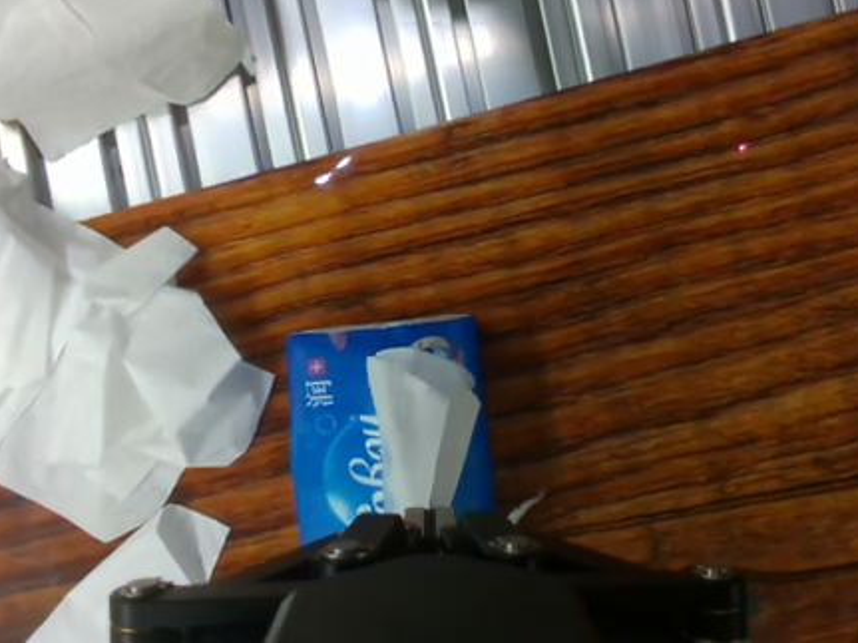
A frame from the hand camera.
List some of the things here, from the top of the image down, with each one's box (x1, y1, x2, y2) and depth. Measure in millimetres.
blue tissue pack: [287, 317, 496, 545], 423 mm
crumpled white tissue: [30, 506, 229, 643], 461 mm

